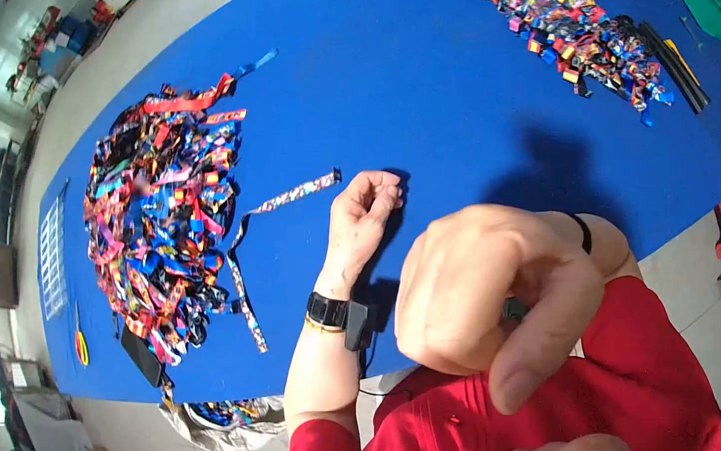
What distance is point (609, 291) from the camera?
0.23m

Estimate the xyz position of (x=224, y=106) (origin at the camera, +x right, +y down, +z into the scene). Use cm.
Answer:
(-29.6, -24.7, 57.5)

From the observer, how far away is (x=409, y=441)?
0.790 ft

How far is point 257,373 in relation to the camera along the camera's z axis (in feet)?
1.50

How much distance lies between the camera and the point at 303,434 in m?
0.32

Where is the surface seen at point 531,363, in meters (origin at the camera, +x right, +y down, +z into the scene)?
(0.056, 0.048, 0.084)

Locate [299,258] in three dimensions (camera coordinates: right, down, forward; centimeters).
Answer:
(-9.2, 5.0, 46.0)

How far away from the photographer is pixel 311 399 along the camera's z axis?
35.9cm

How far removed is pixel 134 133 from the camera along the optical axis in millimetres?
551

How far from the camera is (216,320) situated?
18.96 inches

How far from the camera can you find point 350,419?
0.37 metres

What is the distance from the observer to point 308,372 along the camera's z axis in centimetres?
36.9
